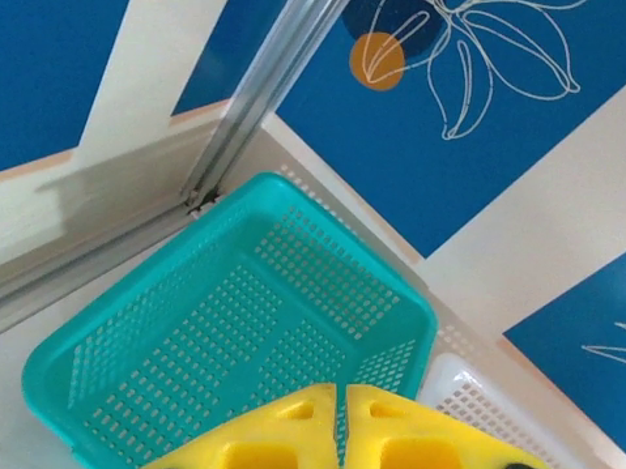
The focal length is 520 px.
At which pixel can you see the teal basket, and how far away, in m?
[230,327], 0.548 m

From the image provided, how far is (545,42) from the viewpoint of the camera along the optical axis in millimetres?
448

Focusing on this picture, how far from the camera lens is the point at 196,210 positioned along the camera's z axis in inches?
25.90

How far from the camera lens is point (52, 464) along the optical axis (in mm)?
394

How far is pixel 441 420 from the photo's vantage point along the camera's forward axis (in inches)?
3.04

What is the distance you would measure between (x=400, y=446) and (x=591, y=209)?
0.493m

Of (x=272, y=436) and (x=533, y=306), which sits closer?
(x=272, y=436)

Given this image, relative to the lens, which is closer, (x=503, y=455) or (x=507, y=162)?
(x=503, y=455)

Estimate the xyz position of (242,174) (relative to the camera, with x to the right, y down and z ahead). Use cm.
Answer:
(-9.2, -7.9, 67.5)

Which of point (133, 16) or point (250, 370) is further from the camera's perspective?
point (250, 370)

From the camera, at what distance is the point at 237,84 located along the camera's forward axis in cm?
57.0

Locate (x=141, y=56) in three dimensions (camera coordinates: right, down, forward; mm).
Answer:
(-131, -137, 396)

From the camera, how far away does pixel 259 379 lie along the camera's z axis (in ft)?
1.732

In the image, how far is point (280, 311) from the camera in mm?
596

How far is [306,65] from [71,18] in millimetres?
302

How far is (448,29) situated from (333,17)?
0.122 m

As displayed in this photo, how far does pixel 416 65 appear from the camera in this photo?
512mm

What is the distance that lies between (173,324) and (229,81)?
259mm
